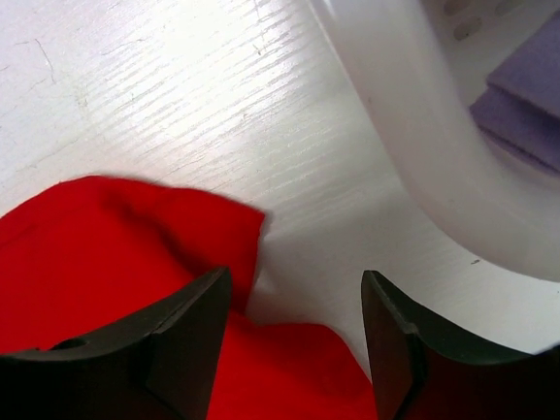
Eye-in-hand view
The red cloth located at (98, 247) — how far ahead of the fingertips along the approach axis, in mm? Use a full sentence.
The gripper's remaining advance to be level with the red cloth located at (98, 247) is 26 millimetres.
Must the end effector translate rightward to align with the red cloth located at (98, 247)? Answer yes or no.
no
